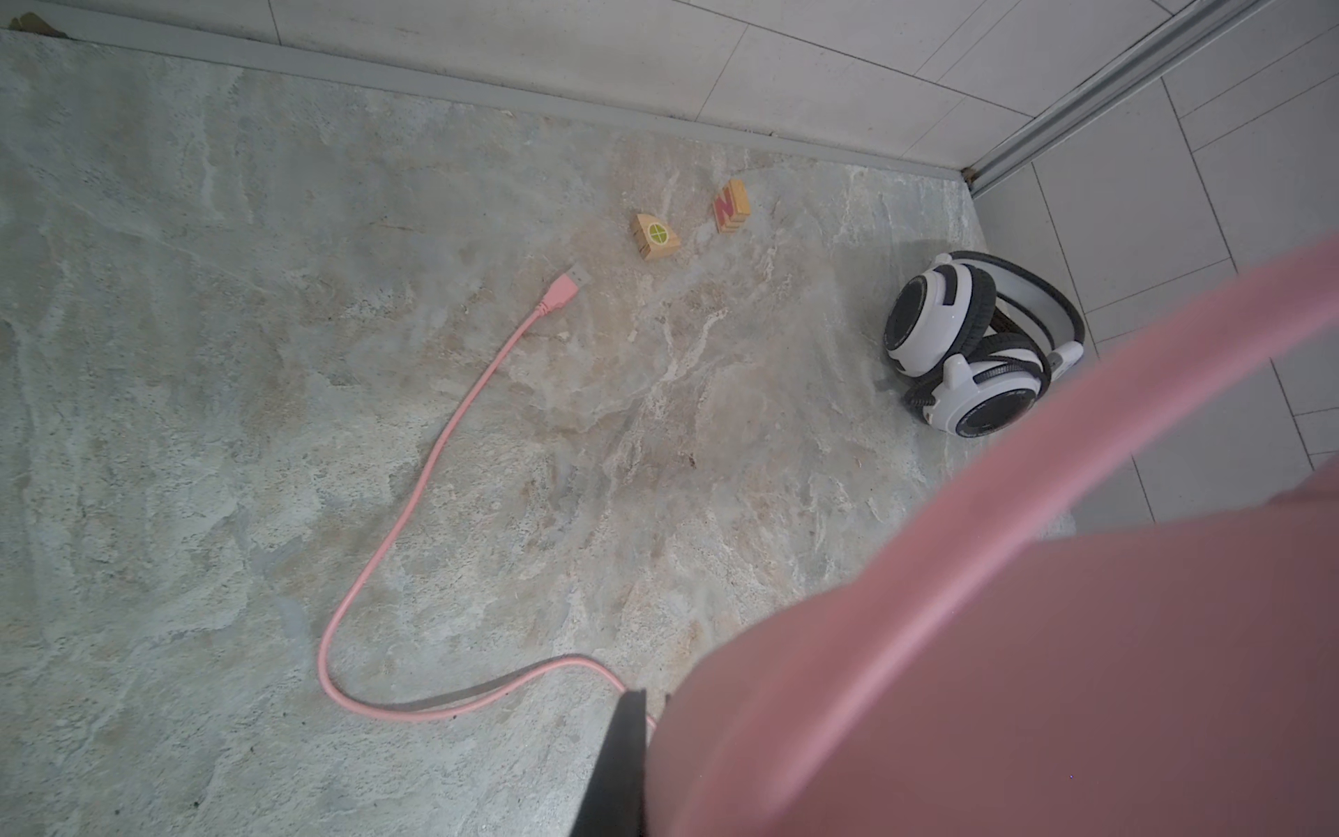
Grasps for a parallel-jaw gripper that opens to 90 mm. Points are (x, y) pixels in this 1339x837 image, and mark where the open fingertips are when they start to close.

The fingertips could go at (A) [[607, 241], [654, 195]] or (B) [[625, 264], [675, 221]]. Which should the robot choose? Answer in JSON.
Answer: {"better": "B", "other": "slips"}

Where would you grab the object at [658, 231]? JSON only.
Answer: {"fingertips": [[623, 211], [682, 266]]}

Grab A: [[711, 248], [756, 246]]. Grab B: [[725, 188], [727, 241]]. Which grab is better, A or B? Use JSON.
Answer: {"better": "B", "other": "misses"}

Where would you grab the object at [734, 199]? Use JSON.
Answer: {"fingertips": [[716, 186], [742, 241]]}

